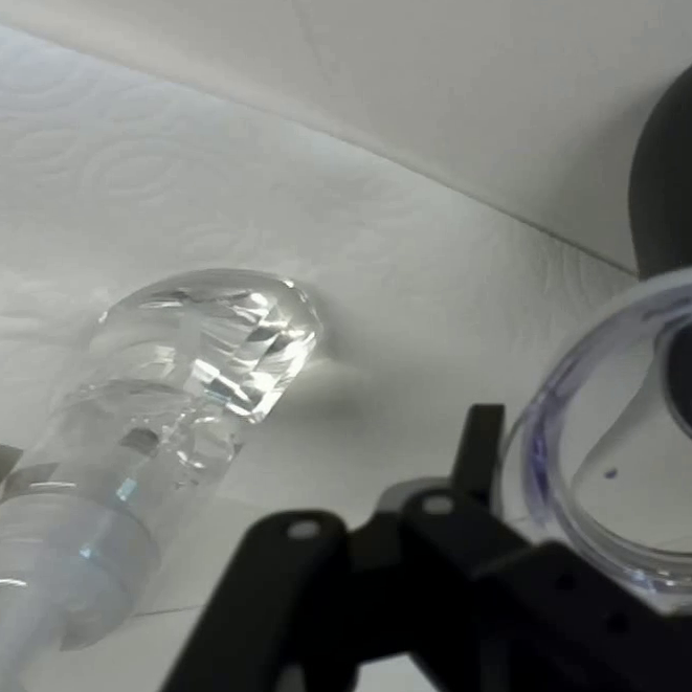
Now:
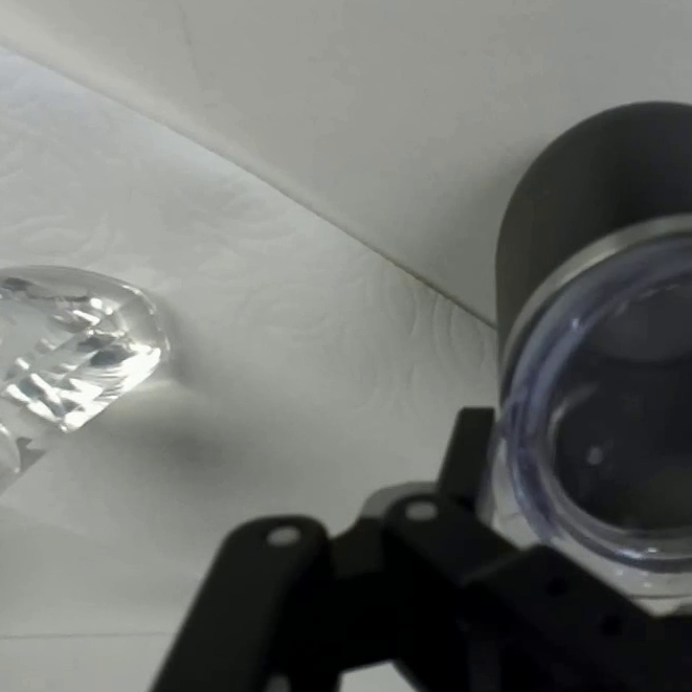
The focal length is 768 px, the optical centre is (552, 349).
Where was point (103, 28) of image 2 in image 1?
[233, 40]
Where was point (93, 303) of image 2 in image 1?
[254, 298]
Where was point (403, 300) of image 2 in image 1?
[534, 256]
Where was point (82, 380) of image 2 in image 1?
[259, 371]
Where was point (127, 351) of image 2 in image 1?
[288, 338]
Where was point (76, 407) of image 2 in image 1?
[263, 396]
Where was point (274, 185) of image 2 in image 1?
[404, 164]
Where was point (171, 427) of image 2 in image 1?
[331, 402]
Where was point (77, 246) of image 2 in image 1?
[233, 248]
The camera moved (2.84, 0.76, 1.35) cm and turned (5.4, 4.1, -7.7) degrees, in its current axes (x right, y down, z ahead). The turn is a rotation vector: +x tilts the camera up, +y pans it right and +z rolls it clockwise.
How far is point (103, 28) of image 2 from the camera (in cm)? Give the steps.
Match in image 1: (233, 40)
Lens distortion: small
With the camera's turn undone = (233, 40) rotated by (-5.4, -4.1, 7.7) degrees = (219, 70)
Disparity in x = 219 - 103 = 116 px
Pixels from centre = 219 - 552 = -333 px
Depth = (focal length * move right - pixels from centre * move ahead) / disparity = (768 * 2.84 - (-333) * 1.35) / 116 = (2181.12 - (-449.55)) / 116 = 2630.67 / 116 = 22.7 cm
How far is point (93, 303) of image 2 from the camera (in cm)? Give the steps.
Match in image 1: (254, 298)
Lens distortion: small
With the camera's turn undone = (254, 298) rotated by (-5.4, -4.1, 7.7) degrees = (195, 326)
Disparity in x = 195 - 93 = 102 px
Pixels from centre = 195 - 552 = -357 px
Depth = (focal length * move right - pixels from centre * move ahead) / disparity = (768 * 2.84 - (-357) * 1.35) / 102 = (2181.12 - (-481.95)) / 102 = 2663.07 / 102 = 26.1 cm
